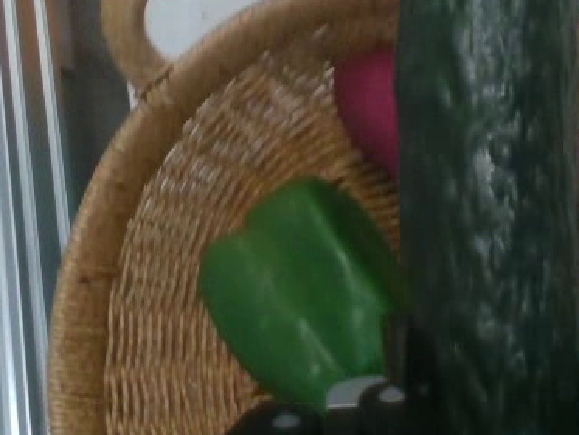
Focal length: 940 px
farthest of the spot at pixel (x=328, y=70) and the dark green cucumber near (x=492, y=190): The spot at pixel (x=328, y=70).
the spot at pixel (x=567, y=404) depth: 15.6 centimetres.
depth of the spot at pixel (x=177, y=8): 48.4 centimetres.
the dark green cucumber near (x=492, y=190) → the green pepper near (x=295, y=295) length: 18.9 centimetres.
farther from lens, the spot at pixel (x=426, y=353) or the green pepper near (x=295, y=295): The green pepper near (x=295, y=295).
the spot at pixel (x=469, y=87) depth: 15.9 centimetres.
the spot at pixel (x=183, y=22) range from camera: 48.1 centimetres.
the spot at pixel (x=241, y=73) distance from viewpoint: 38.5 centimetres.
